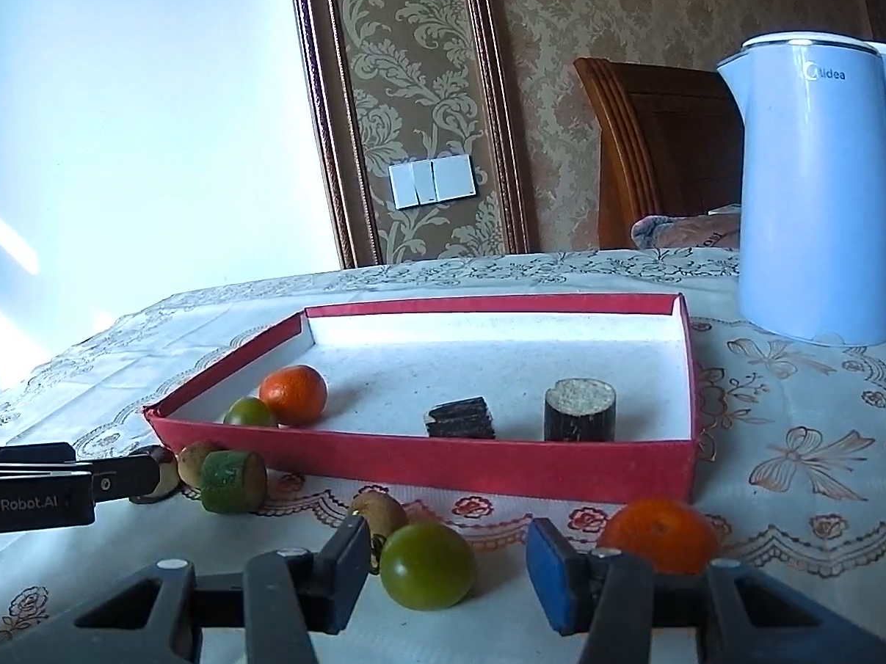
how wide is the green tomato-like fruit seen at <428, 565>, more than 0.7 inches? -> Yep
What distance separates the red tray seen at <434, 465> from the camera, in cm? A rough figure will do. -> 25 centimeters
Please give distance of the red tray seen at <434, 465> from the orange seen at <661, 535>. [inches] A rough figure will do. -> 5 inches
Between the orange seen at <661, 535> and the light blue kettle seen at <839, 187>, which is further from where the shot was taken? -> The light blue kettle
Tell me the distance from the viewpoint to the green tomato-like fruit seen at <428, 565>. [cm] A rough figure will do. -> 18 centimeters
